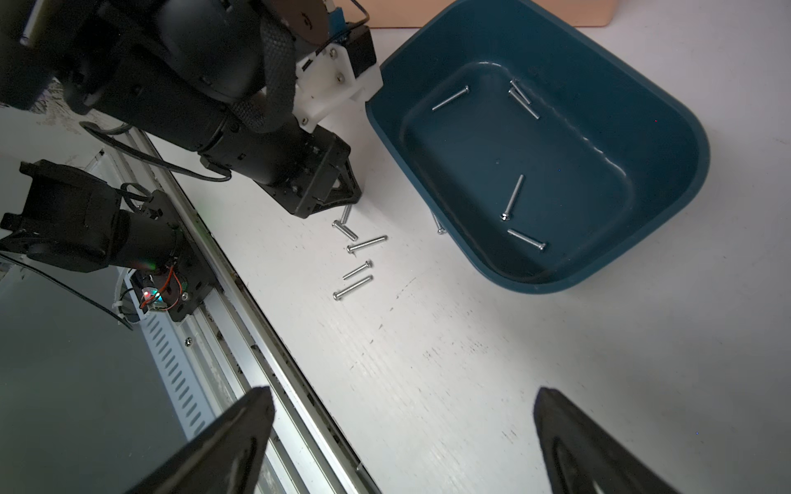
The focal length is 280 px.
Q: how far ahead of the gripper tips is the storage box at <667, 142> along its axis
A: 14.1 centimetres
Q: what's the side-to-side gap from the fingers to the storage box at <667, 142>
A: 18.7 centimetres right
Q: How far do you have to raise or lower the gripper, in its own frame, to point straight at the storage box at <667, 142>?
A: 6.2 centimetres up
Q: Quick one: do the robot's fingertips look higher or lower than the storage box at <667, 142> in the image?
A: lower
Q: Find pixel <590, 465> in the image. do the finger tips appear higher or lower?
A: higher
